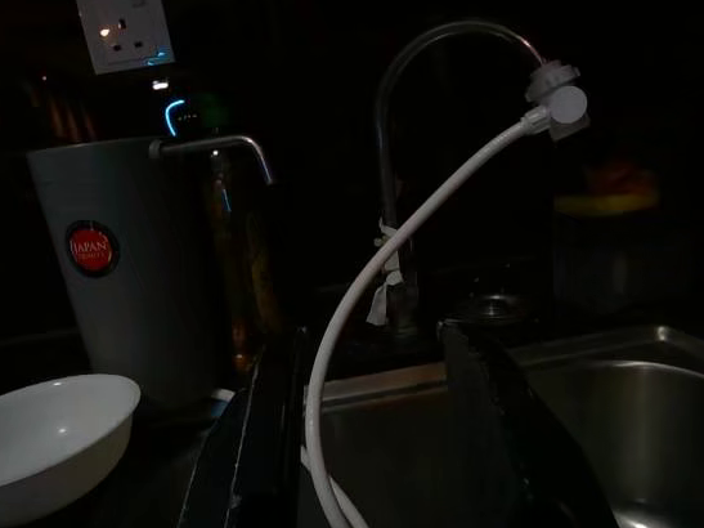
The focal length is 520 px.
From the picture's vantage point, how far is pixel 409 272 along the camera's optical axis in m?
0.507

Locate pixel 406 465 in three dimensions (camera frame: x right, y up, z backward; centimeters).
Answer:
(5.1, -19.2, -49.7)

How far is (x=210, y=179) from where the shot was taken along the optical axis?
48.3 centimetres

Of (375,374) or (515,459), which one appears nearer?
(515,459)

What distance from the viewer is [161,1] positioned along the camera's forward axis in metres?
0.508

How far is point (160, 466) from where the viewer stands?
1.422 ft

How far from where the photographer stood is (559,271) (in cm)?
58.4

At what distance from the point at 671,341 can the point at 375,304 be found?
0.292 metres

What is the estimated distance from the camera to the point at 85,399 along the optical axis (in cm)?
42.6

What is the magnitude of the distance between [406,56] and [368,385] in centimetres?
30.4

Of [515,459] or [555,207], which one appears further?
[555,207]

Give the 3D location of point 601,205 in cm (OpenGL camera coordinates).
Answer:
(25.1, 5.9, -53.0)

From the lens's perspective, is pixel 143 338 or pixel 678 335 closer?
pixel 143 338

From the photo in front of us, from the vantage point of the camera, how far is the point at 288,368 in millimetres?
85

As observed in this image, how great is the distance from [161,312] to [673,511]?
0.496 metres

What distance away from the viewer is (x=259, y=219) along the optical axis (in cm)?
51.2

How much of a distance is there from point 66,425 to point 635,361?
509 mm

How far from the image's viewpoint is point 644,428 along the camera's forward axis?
1.599 ft

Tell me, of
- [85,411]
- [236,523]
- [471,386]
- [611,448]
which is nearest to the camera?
[236,523]

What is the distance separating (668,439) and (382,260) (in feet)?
1.024

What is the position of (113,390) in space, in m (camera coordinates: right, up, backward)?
(-0.194, -0.103, -0.417)

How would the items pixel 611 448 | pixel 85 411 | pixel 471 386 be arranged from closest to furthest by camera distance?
1. pixel 471 386
2. pixel 85 411
3. pixel 611 448

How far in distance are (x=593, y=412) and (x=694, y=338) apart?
11.6cm
